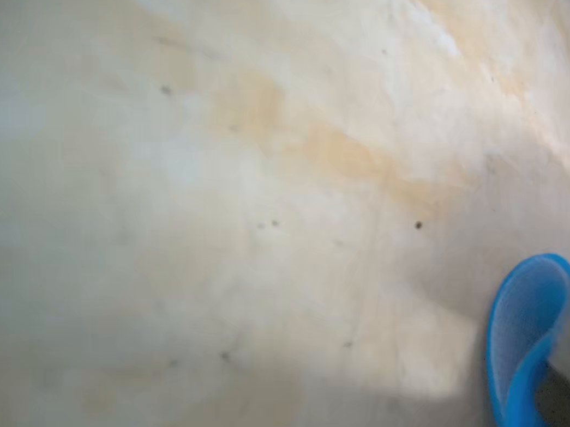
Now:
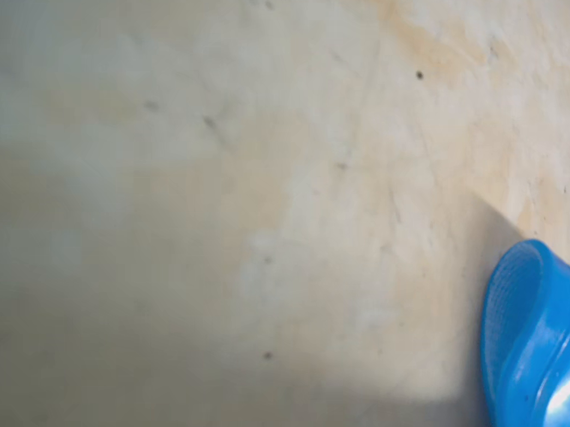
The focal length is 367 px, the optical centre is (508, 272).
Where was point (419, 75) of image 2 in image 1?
[418, 226]
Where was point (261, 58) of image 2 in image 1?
[269, 276]
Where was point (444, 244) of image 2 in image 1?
[449, 379]
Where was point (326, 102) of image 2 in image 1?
[330, 289]
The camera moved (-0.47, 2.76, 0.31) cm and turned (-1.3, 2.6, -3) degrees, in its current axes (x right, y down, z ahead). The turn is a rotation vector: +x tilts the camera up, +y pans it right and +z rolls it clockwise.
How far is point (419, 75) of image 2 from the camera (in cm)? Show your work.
Match in image 1: (418, 226)
Lens distortion: small, but non-square pixels can throw off triangulation
Depth by eye ≈ 8.2 cm
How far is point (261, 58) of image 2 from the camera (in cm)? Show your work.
Match in image 1: (269, 276)
Lens distortion: small, but non-square pixels can throw off triangulation
Depth by eye ≈ 5.5 cm
